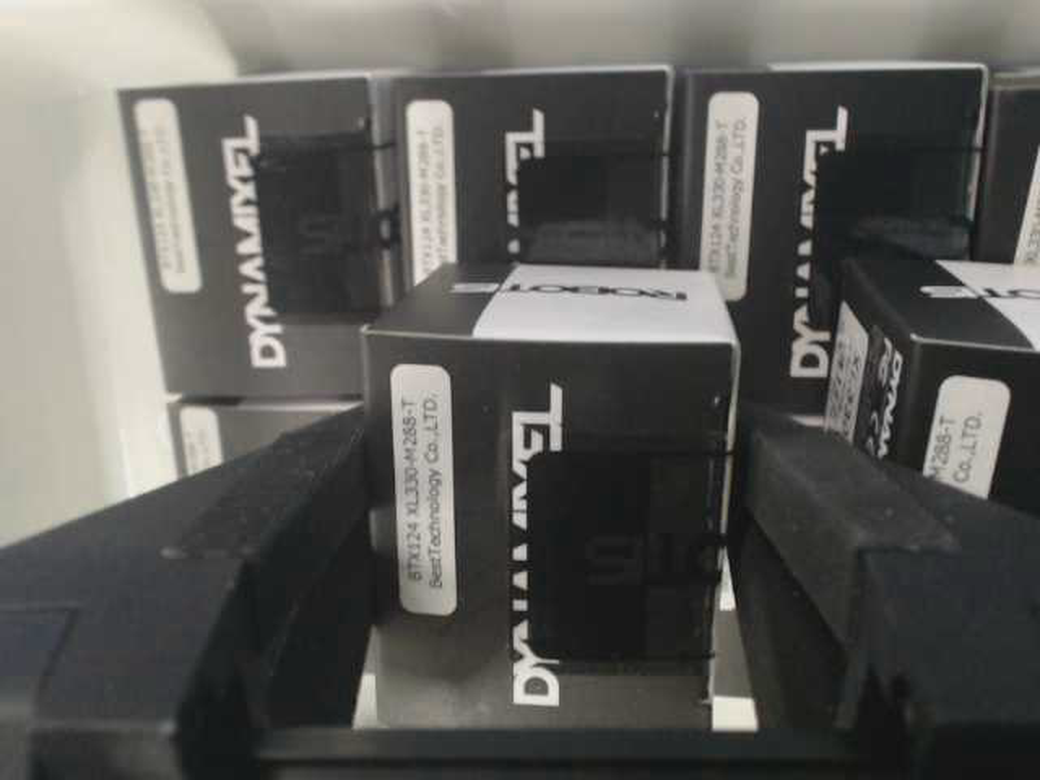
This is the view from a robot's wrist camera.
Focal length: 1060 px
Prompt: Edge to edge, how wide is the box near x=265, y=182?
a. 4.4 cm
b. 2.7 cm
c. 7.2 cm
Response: a

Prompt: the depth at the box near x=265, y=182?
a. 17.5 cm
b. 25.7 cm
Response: a

